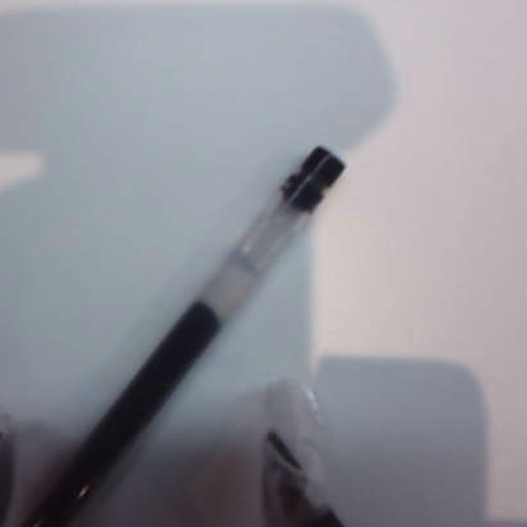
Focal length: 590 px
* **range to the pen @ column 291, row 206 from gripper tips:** 52 mm
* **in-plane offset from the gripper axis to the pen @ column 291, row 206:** right: 28 mm and up: 23 mm
